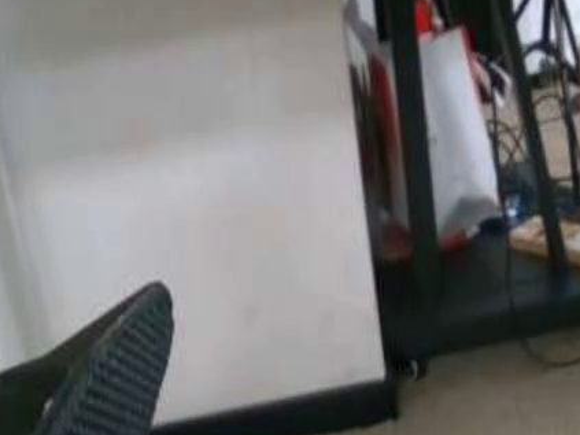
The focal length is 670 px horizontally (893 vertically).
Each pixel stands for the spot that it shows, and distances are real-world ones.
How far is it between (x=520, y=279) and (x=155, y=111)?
1.914 feet

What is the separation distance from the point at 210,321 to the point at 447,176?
0.42 meters

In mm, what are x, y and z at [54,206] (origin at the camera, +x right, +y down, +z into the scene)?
(-300, -9, 917)

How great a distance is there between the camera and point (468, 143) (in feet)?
3.56

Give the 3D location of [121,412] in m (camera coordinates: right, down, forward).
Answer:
(-0.025, 0.023, 0.107)

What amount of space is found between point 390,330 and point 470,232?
0.27 m

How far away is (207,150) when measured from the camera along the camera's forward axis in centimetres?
88.7

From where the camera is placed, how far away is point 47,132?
89.7 cm

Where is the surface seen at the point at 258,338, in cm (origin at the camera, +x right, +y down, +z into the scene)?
(-3.9, 12.8, 93.8)

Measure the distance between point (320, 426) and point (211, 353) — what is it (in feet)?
0.56

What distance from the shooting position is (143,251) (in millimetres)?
922

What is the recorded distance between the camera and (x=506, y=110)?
145.3 cm

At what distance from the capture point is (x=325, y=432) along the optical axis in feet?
3.14

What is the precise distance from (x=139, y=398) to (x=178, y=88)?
780mm

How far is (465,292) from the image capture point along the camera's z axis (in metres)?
1.04

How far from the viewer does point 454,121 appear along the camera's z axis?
1079 mm

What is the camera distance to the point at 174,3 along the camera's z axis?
0.85m

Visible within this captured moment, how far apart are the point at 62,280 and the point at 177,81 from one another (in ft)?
0.85
